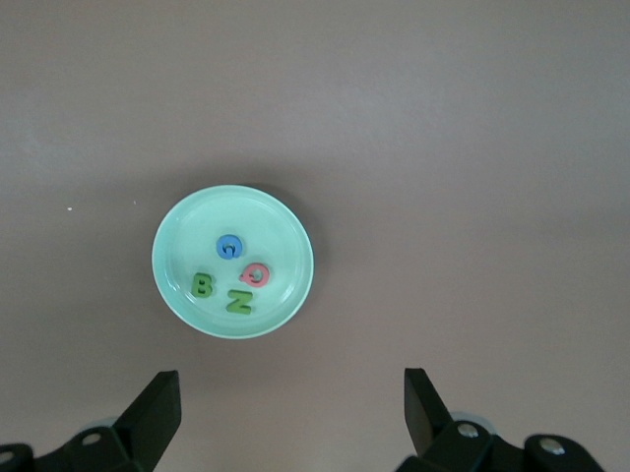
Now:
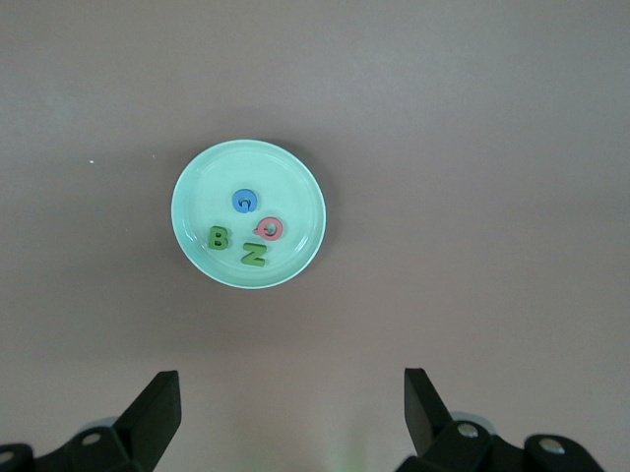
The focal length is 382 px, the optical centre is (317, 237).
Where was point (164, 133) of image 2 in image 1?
[146, 179]
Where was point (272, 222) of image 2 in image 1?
[258, 268]
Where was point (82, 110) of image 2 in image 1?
[60, 157]
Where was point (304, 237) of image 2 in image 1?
[292, 283]
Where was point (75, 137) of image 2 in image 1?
[52, 184]
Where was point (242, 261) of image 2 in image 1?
[227, 309]
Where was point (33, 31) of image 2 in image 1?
[12, 80]
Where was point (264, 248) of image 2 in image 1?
[250, 295]
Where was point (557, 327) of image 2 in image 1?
[559, 371]
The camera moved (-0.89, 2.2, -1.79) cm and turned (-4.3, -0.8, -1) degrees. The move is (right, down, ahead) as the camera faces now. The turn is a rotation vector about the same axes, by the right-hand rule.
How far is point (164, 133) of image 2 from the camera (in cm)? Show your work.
Match in image 1: (146, 179)
Lens distortion: small
Corrected for the turn = (146, 179) rotated by (4.3, 0.8, 1) degrees = (151, 147)
Parallax in y = 147 - 133 = 14 px
Pixels from centre = 147 - 237 = -90 px
Depth = (focal length * move down - pixels from centre * move ahead) / parallax = (382 * 2.2 - (-90) * (-1.79)) / 14 = (840.4 - 161.1) / 14 = 679.3 / 14 = 48.5 cm
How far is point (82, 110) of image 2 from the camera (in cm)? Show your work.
Match in image 1: (60, 157)
Lens distortion: small
Corrected for the turn = (60, 157) rotated by (4.3, 0.8, 1) degrees = (65, 123)
Parallax in x = 65 - 82 = -17 px
Pixels from centre = 65 - 317 = -252 px
Depth = (focal length * move right - pixels from centre * move ahead) / parallax = (382 * (-0.89) - (-252) * (-1.79)) / (-17) = (-339.98 - 451.08) / (-17) = -791.06 / (-17) = 46.5 cm
